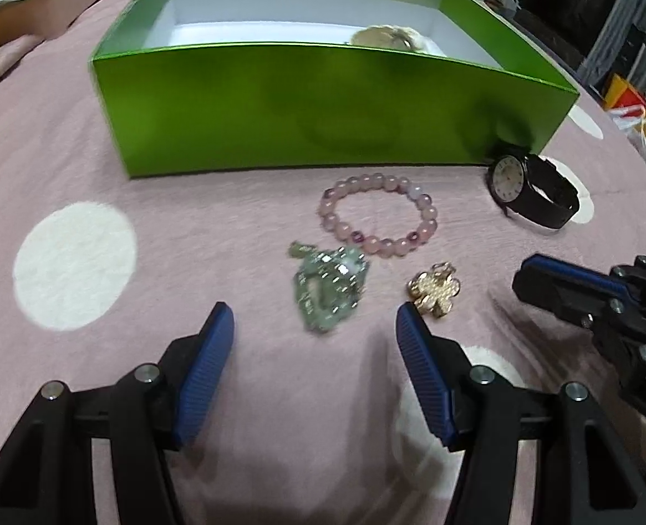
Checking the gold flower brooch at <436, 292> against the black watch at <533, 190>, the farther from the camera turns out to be the black watch.
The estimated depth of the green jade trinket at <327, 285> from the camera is 14.3 centimetres.
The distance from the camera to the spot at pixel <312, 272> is 14.6 centimetres.
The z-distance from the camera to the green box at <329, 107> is 14.4 centimetres.
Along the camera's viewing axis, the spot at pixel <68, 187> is 14.7 centimetres out.
